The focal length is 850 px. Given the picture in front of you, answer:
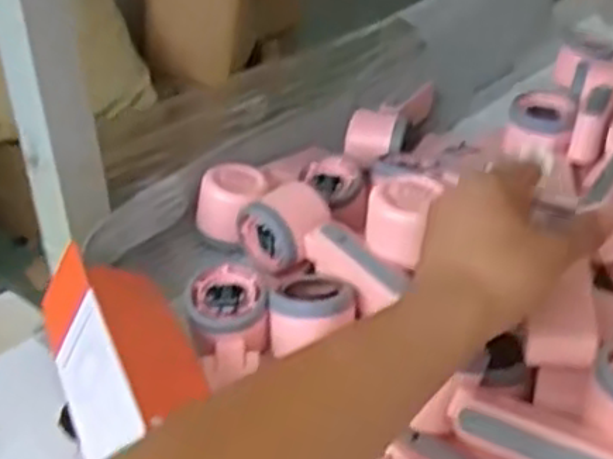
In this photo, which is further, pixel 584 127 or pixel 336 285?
pixel 584 127

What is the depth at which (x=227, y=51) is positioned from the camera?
2135 millimetres

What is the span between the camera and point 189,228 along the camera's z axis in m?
0.704

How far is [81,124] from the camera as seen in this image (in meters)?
0.595

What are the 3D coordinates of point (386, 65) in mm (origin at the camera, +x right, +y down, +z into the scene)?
(83, -168, 883)

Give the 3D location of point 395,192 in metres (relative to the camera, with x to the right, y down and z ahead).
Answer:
(0.061, -0.025, 0.583)

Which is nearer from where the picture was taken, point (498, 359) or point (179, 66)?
point (498, 359)

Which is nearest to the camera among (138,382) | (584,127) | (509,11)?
(138,382)

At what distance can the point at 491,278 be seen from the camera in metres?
0.402

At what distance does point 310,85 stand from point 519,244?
1.454 ft

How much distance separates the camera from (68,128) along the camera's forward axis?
0.588 m

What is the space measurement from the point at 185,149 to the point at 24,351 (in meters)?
0.215

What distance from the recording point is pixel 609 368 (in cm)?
43.8

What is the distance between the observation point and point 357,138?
79.8 centimetres

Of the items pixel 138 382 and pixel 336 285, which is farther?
pixel 336 285

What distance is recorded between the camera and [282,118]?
790 millimetres

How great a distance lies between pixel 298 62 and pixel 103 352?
418 millimetres

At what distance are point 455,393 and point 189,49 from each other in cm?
170.6

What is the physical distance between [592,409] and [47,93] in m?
0.392

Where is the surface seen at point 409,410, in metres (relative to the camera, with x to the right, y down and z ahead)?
(0.044, 0.077, 0.361)

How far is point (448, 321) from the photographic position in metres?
0.371

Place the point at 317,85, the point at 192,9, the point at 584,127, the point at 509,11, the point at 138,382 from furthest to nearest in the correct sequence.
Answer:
the point at 192,9 → the point at 509,11 → the point at 317,85 → the point at 584,127 → the point at 138,382

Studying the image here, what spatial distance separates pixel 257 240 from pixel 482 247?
256 mm
